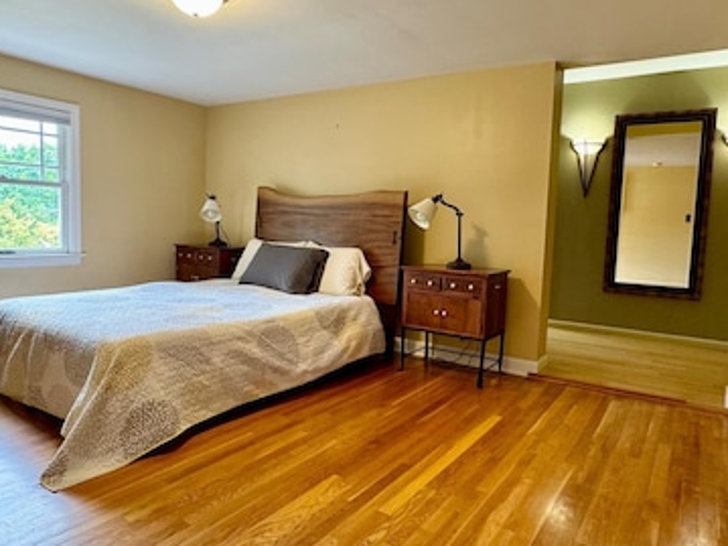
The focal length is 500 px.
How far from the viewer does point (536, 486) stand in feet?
6.96

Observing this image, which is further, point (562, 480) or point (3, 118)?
point (3, 118)

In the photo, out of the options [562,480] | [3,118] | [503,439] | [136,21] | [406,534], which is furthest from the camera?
[3,118]

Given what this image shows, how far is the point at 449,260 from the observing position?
3961 millimetres

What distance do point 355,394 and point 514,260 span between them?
1.53 meters

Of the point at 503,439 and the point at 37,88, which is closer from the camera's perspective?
the point at 503,439

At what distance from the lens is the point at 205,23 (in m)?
3.11

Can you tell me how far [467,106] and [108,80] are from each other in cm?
313

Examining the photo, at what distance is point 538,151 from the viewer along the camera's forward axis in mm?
3555

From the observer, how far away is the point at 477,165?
150 inches

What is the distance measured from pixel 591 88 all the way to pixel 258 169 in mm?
3400

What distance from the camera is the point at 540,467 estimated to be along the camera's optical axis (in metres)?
2.28

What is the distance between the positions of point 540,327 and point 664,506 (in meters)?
1.79

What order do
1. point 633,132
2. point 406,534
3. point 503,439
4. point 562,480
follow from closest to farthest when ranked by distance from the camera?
point 406,534, point 562,480, point 503,439, point 633,132

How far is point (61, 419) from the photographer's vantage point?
2.64 m

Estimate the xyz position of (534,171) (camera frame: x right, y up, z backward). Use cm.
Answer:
(123, 73, -359)

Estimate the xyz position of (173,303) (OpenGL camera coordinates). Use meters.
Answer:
(-1.17, -0.19, -3.15)

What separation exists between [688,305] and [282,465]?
4.17 meters

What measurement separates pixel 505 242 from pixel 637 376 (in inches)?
53.7

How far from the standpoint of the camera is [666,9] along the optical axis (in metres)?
2.62

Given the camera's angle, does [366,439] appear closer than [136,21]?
Yes

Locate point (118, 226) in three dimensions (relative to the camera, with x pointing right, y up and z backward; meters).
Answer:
(-2.27, 0.44, -4.74)

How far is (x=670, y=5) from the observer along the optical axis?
2569 mm
